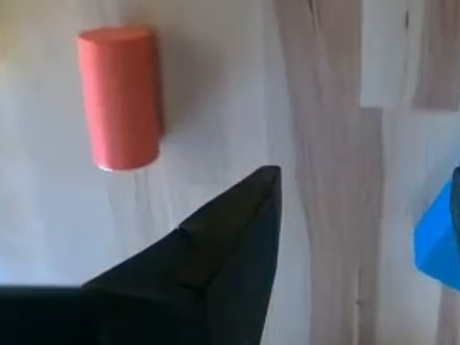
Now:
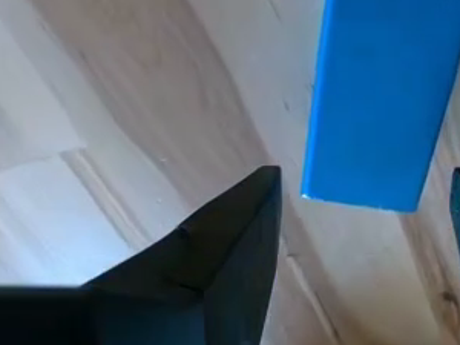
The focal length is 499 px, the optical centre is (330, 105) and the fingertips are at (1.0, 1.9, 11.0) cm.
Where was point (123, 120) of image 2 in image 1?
[303, 191]
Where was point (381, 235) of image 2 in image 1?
[423, 301]
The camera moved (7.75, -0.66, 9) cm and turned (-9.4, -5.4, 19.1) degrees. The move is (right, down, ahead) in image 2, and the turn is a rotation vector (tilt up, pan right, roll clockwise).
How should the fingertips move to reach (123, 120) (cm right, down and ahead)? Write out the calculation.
Same point in image 1: (303, 191)
Lens distortion: small
With the camera's turn undone = (303, 191) rotated by (9.4, 5.4, -19.1) degrees = (365, 106)
Parallax in x = 365 - 123 = 242 px
Pixels from centre = 365 - 330 = 35 px
Depth = (focal length * move right - pixels from centre * move ahead) / parallax = (499 * 7.75 - 35 * 9) / 242 = (3867.25 - 315) / 242 = 3552.25 / 242 = 14.7 cm
Right of the camera = (x - centre x) * depth / focal length = (123 - 330) * 14.7 / 499 = -6.1 cm
Down from the camera = (y - centre y) * depth / focal length = (120 - 105) * 14.7 / 499 = 0.4 cm
From the fingertips = (right, down, depth) - fingertips = (-6.1, 0.4, 14.7) - (1.0, 1.9, 11.0) = (-7.1, -1.5, 3.7) cm
Between the fingers? no
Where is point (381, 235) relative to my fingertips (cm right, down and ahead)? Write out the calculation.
Same point in image 1: (423, 301)
Lens distortion: small
With the camera's turn undone = (423, 301) rotated by (9.4, 5.4, -19.1) degrees = (512, 169)
Parallax in x = 512 - 381 = 131 px
Pixels from centre = 512 - 330 = 182 px
Depth = (focal length * move right - pixels from centre * move ahead) / parallax = (499 * 7.75 - 182 * 9) / 131 = (3867.25 - 1638) / 131 = 2229.25 / 131 = 17.0 cm
Right of the camera = (x - centre x) * depth / focal length = (381 - 330) * 17.0 / 499 = 1.7 cm
Down from the camera = (y - centre y) * depth / focal length = (235 - 105) * 17.0 / 499 = 4.4 cm
From the fingertips = (right, down, depth) - fingertips = (1.7, 4.4, 17.0) - (1.0, 1.9, 11.0) = (0.7, 2.5, 6.0) cm
Between the fingers? no
